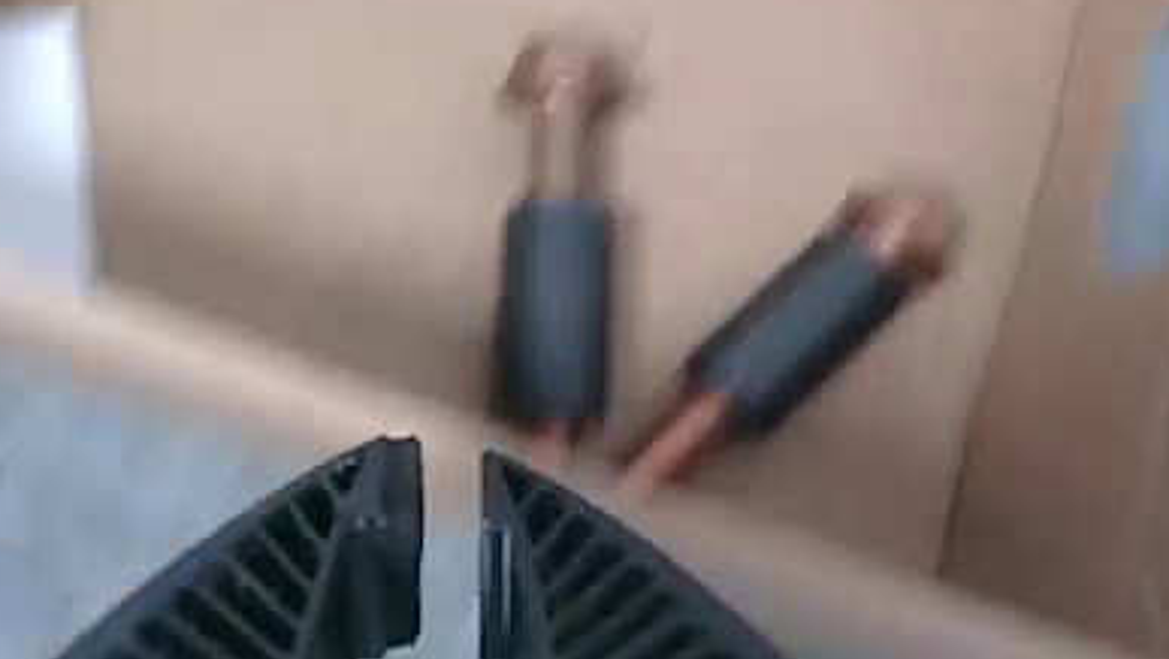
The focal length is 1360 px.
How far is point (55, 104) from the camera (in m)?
0.22
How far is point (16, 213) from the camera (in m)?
0.21
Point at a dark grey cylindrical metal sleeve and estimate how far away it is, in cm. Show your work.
Location: (557, 246)
Endpoints: (548, 425), (557, 202)
Apparent size = √((557 - 548)² + (425 - 202)²) = 223 px
Real size ≈ 3.4 cm
Distance from the camera = focal length × real size / apparent size = 1360 × 3.4 / 223 = 20.7 cm
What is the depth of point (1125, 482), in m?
0.18
